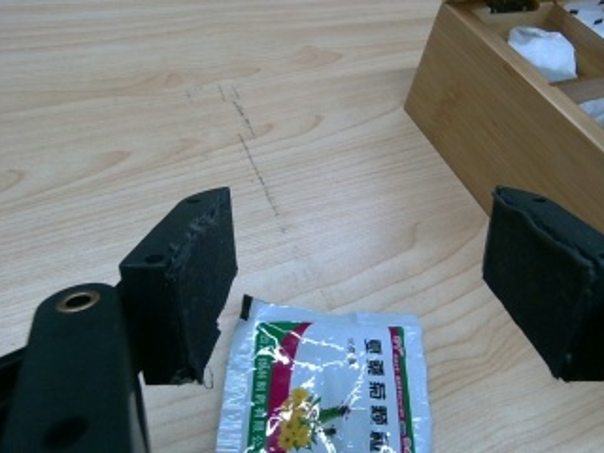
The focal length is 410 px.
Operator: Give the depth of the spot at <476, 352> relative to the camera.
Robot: That's 18.2 cm.
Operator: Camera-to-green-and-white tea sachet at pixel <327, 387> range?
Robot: Its depth is about 15.8 cm.
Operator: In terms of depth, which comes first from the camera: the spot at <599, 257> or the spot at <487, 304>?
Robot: It looks like the spot at <599, 257> is nearer.
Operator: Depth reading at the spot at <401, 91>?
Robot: The camera is 29.0 cm from the spot at <401, 91>.
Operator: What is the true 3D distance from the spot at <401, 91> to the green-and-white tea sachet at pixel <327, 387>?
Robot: The distance is about 21.6 cm.
